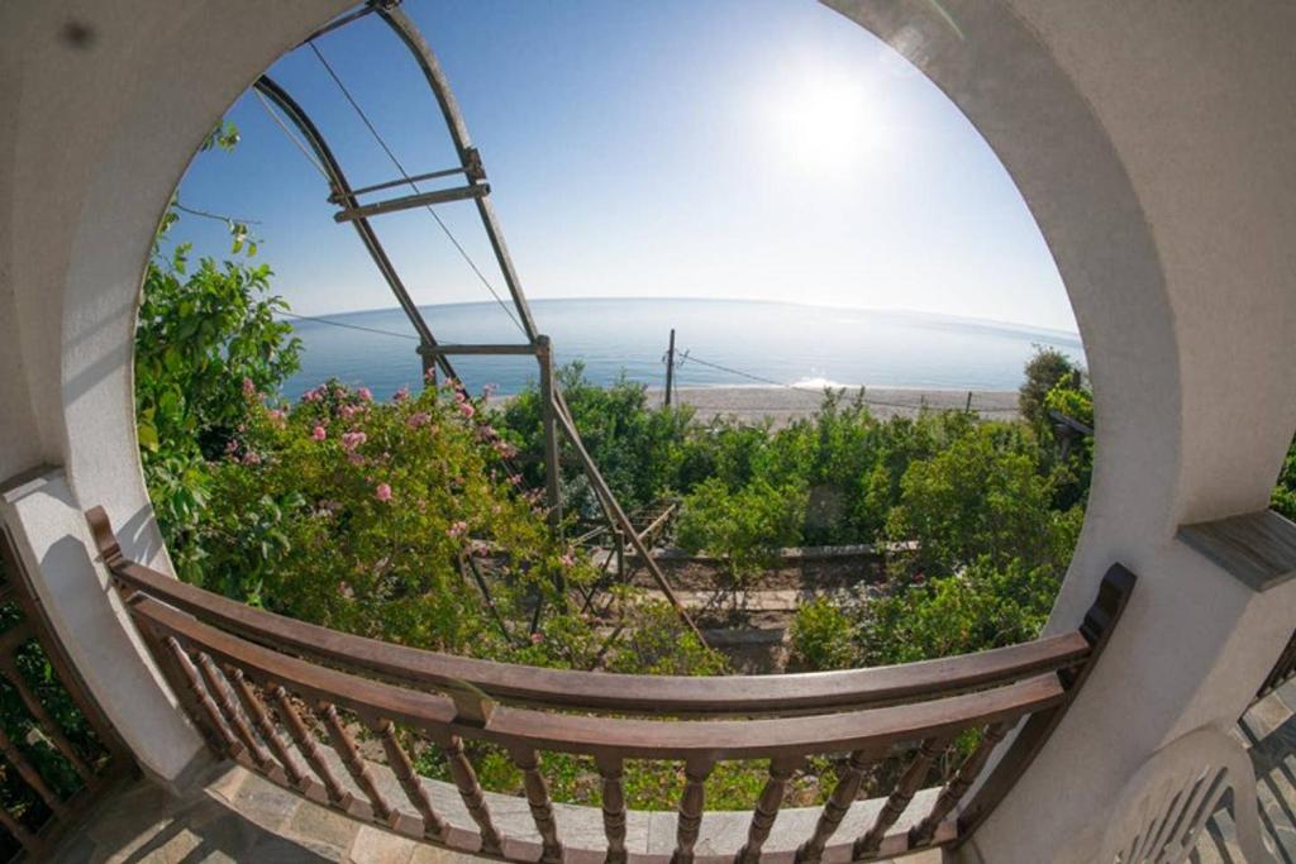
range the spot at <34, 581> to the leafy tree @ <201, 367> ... 4.2 feet
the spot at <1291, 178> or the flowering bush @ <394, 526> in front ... the spot at <1291, 178>
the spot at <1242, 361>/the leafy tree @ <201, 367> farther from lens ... the leafy tree @ <201, 367>
